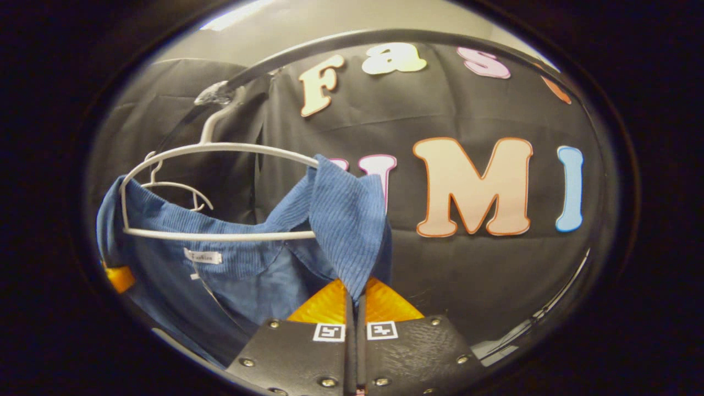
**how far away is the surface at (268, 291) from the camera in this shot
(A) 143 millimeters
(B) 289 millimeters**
A

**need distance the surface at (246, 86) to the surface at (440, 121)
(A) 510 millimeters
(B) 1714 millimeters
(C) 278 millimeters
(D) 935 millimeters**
D

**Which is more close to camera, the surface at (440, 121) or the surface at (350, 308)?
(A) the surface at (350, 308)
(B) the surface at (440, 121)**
A

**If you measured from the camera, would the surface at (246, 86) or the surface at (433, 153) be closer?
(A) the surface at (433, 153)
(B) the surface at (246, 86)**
A

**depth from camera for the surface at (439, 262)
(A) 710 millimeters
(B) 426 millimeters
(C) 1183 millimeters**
B

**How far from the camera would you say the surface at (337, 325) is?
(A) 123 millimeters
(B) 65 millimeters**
B

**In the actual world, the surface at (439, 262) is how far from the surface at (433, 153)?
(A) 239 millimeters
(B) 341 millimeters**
B

